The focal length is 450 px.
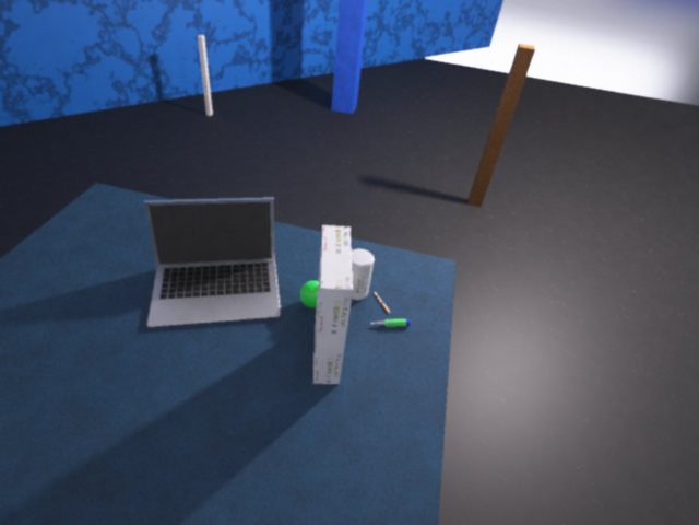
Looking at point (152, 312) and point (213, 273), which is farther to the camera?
point (213, 273)

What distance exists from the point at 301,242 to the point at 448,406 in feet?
3.009

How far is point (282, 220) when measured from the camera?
2546 millimetres

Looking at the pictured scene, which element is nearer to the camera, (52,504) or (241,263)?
(52,504)

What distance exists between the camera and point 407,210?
8.996ft

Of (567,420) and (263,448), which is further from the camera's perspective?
(567,420)

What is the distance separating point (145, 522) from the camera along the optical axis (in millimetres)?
748

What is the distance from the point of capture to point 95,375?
938 millimetres

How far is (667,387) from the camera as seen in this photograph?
1.934 meters

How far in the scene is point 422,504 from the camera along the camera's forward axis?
81.1 centimetres

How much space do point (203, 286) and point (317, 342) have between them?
40.9 cm

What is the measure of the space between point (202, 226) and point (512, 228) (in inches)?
81.53

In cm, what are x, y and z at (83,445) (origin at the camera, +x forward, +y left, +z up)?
(83.0, 48.5, -33.4)

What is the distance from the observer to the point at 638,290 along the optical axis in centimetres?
239.5

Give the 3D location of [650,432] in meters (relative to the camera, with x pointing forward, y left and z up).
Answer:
(1.763, -1.167, -0.658)

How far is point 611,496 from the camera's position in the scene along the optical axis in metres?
1.562

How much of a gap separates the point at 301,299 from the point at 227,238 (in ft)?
0.839

